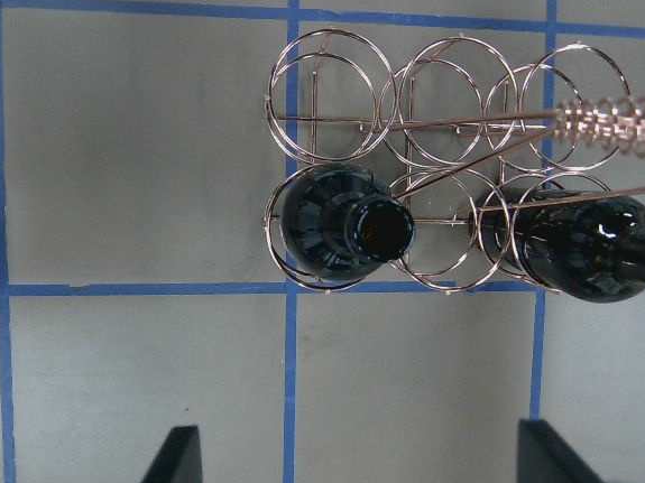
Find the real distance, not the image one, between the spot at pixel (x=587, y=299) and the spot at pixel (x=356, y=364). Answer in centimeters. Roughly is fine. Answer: 22
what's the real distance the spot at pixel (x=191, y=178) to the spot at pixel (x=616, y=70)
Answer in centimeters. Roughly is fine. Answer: 40
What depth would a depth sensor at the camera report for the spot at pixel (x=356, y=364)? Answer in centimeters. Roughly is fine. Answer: 48
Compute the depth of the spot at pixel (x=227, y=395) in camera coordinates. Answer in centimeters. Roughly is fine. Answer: 47
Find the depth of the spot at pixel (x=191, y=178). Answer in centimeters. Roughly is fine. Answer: 45
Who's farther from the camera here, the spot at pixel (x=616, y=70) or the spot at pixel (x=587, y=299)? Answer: spot at pixel (x=616, y=70)
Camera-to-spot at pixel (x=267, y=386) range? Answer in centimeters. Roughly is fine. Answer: 47
